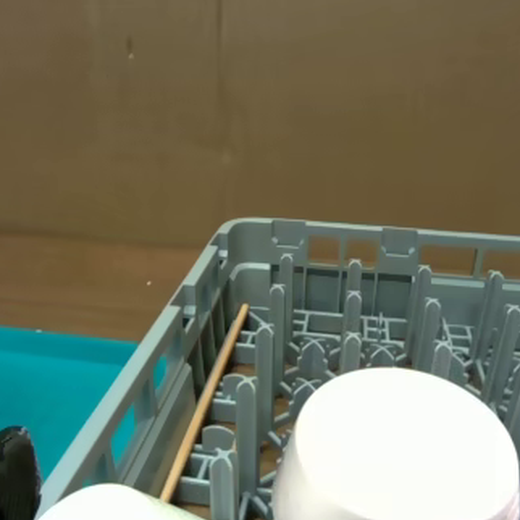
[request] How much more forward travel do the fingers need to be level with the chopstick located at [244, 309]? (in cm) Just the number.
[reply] 32.6
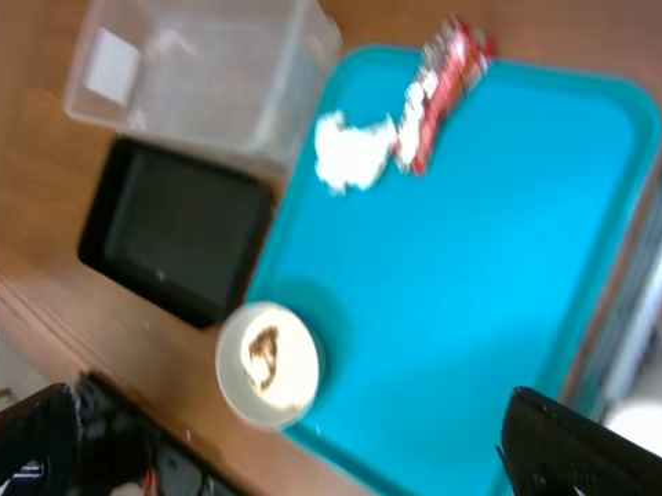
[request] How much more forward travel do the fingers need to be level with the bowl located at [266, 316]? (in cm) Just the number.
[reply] 33.6
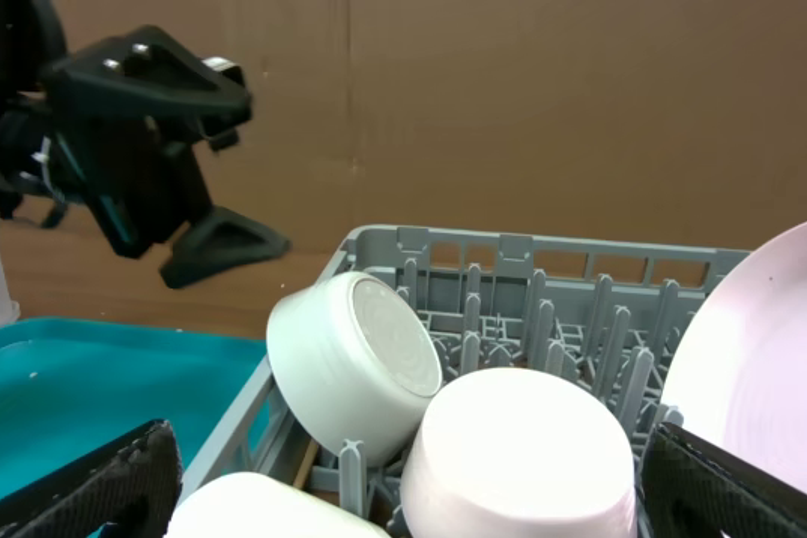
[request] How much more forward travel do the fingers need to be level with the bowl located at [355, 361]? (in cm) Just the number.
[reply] 11.9
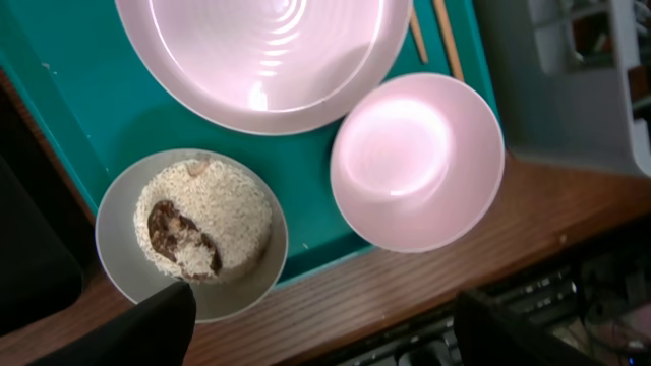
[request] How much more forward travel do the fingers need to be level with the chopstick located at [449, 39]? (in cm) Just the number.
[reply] 19.6
